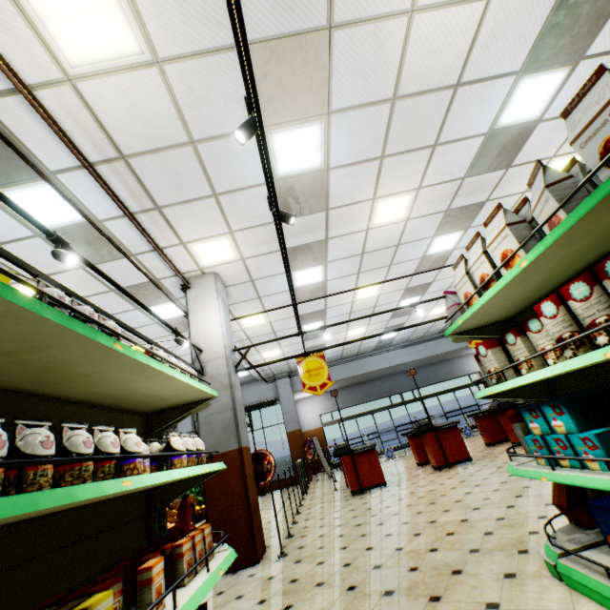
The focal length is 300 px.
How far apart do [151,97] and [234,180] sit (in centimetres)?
142

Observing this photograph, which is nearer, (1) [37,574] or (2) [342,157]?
(1) [37,574]

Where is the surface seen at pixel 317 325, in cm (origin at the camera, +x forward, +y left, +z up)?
(1073, -45, -72)

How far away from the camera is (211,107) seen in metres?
3.53

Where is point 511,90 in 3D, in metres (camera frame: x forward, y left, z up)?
(4.30, -2.91, 3.03)

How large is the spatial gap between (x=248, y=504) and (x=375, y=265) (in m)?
5.83

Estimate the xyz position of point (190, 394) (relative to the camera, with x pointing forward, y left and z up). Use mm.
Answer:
(2441, 919, -713)

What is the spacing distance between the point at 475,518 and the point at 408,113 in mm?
5391

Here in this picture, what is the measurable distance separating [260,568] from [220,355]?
319 centimetres

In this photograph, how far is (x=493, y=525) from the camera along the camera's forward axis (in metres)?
3.45

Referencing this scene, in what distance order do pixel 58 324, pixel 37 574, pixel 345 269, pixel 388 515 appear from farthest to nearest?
pixel 345 269, pixel 388 515, pixel 37 574, pixel 58 324

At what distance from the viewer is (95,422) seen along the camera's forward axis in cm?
204

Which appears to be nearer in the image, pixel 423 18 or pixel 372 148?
pixel 423 18

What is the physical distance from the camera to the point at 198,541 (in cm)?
202

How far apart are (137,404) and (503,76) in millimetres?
5768

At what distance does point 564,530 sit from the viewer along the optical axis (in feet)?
8.36

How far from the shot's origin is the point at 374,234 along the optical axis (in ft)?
21.8

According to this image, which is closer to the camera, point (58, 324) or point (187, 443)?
point (58, 324)

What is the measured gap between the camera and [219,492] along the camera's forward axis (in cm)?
471

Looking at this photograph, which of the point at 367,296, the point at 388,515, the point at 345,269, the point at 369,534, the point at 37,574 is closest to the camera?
the point at 37,574

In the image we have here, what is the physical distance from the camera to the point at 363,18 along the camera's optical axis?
10.3 feet

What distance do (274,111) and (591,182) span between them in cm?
332

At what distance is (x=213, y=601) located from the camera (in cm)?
348
